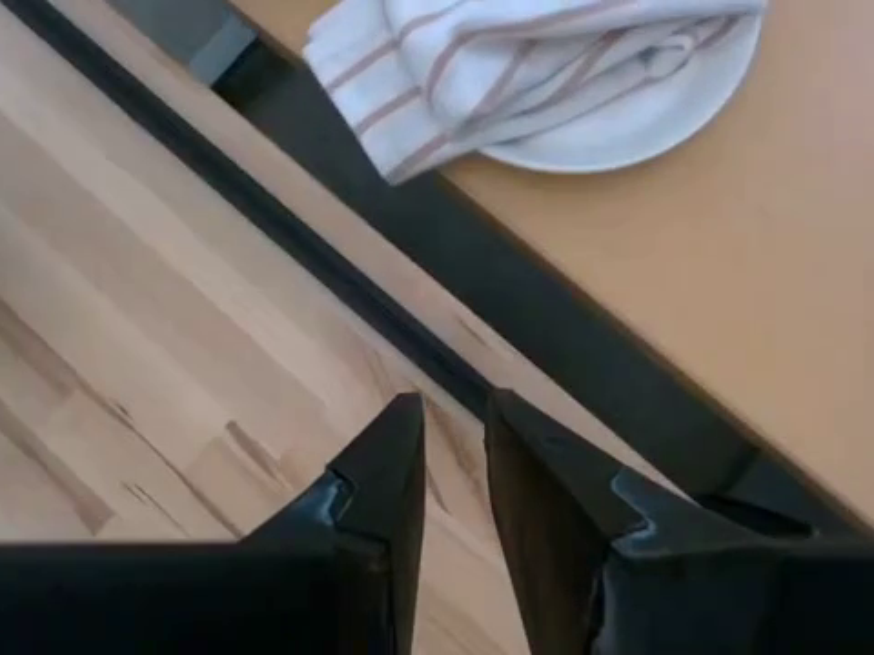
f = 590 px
### How distant is the white plate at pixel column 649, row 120 from the gripper fingertips? Roughly is fine.
0.31 meters

